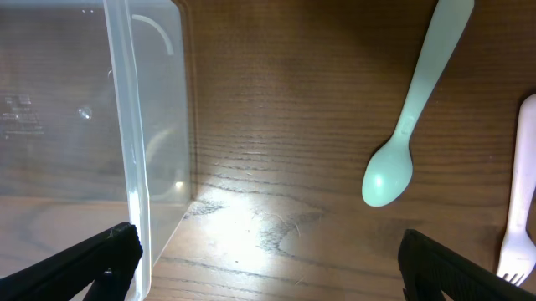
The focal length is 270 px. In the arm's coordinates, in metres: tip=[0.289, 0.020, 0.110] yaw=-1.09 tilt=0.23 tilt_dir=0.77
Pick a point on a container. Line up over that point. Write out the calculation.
Container: at (95, 157)
Where the gripper would land: (276, 161)
Gap right in the image ≈ -0.153 m
Gap up in the image ≈ -0.001 m
Image right, in the arm's axes = (cos(yaw), sin(yaw)) = (cos(-1.09), sin(-1.09)) = (0.462, -0.887)
Image up, in the arm's axes = (-sin(yaw), cos(yaw)) = (0.887, 0.462)
Move = gap right × image right + gap up × image up = -0.153 × (0.462, -0.887) + (-0.001) × (0.887, 0.462) = (-0.072, 0.135) m
Goal = tip + move = (0.289, 0.020) + (-0.072, 0.135) = (0.217, 0.155) m
Length of the move = √((-0.072)² + 0.135²) = 0.153 m
Lined up before moving (within 0.02 m)? 0.153 ≥ 0.02, so no
